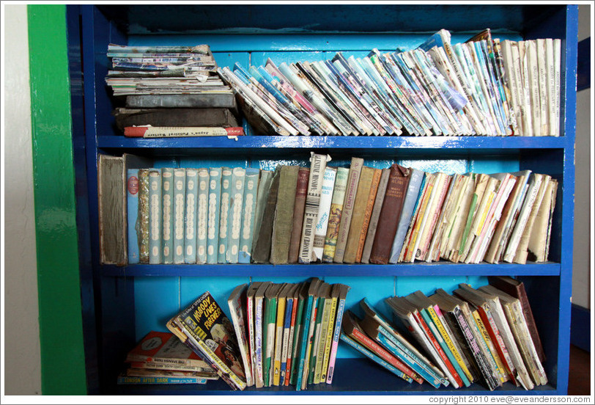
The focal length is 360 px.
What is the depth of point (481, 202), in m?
0.683
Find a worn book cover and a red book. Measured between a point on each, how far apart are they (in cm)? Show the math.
Worn book cover: at (311, 206), depth ≈ 67.0 cm
Red book: at (179, 132), depth ≈ 66.6 cm
Gap across the image ≈ 27.7 cm
Depth gap = 67.0 − 66.6 = 0.4 cm
Distance = √(gap across the image² + depth gap²) = √(27.7² + 0.4²) = 27.7 cm
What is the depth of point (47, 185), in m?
0.618
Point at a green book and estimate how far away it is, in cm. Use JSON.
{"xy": [269, 329], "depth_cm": 69.2}
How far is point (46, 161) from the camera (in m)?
0.616
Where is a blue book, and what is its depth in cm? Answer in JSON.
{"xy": [305, 331], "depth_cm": 69.4}
